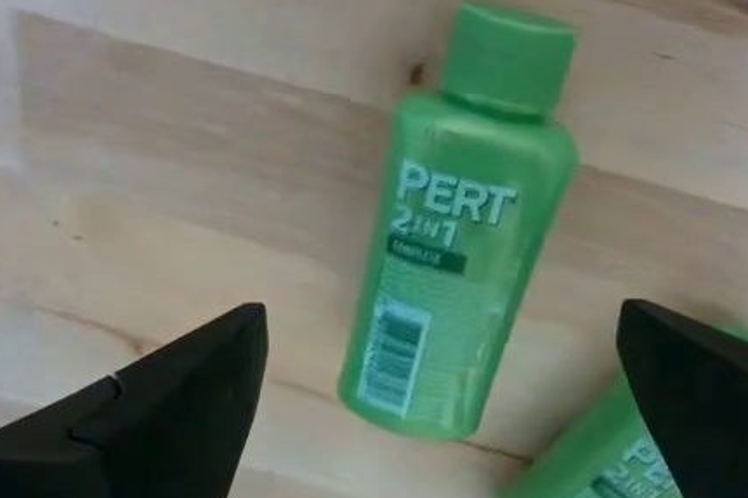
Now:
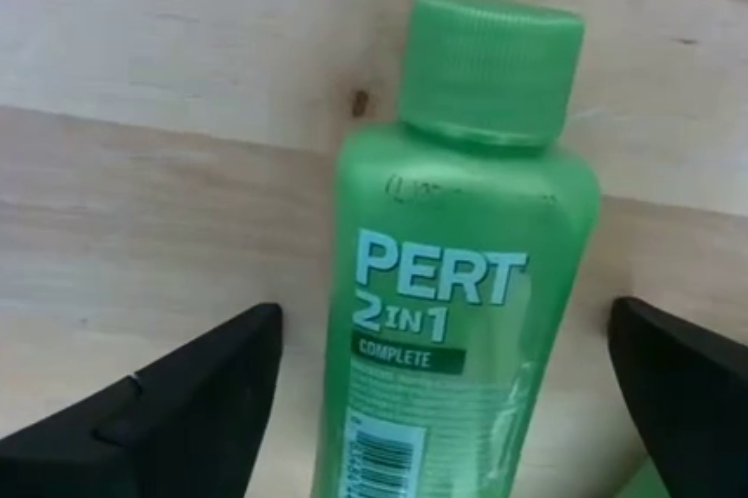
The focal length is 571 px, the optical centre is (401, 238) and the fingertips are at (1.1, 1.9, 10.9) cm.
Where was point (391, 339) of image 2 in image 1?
[415, 241]
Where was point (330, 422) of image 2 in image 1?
[363, 307]
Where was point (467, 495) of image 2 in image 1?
[456, 371]
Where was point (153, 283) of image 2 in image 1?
[249, 193]
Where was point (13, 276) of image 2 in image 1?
[150, 176]
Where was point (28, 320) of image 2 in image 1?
[156, 211]
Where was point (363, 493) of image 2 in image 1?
[381, 362]
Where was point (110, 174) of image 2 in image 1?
[228, 107]
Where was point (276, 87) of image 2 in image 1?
[356, 57]
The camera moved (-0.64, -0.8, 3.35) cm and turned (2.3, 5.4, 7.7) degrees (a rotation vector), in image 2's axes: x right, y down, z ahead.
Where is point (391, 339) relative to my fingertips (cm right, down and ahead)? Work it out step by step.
Same point in image 1: (415, 241)
Lens distortion: small
Without the rotation = (415, 241) rotated by (-2.3, -5.4, -7.7) degrees = (363, 266)
Parallax in y = 266 - 339 = -73 px
Pixels from centre = 266 - 238 = 28 px
Depth = (focal length * move down - pixels from centre * move ahead) / parallax = (571 * (-0.8) - 28 * 3.35) / (-73) = (-456.8 - 93.8) / (-73) = -550.6 / (-73) = 7.5 cm
Right of the camera = (x - centre x) * depth / focal length = (391 - 401) * 7.5 / 571 = -0.1 cm
Down from the camera = (y - centre y) * depth / focal length = (339 - 238) * 7.5 / 571 = 1.3 cm
Offset = (right, down, depth) - fingertips = (-0.1, 1.3, 7.5) - (1.1, 1.9, 10.9) = (-1.2, -0.6, -3.4) cm
If I closed now, would that point be between the fingertips? maybe
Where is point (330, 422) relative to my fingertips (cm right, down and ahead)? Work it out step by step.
Same point in image 1: (363, 307)
Lens distortion: small
Without the rotation = (363, 307) rotated by (-2.3, -5.4, -7.7) degrees = (320, 339)
Parallax in y = 339 - 422 = -83 px
Pixels from centre = 339 - 238 = 101 px
Depth = (focal length * move down - pixels from centre * move ahead) / parallax = (571 * (-0.8) - 101 * 3.35) / (-83) = (-456.8 - 338.35) / (-83) = -795.15 / (-83) = 9.6 cm
Right of the camera = (x - centre x) * depth / focal length = (330 - 401) * 9.6 / 571 = -1.2 cm
Down from the camera = (y - centre y) * depth / focal length = (422 - 238) * 9.6 / 571 = 3.1 cm
Offset = (right, down, depth) - fingertips = (-1.2, 3.1, 9.6) - (1.1, 1.9, 10.9) = (-2.3, 1.2, -1.3) cm
If I closed now, would that point be between the fingertips? maybe
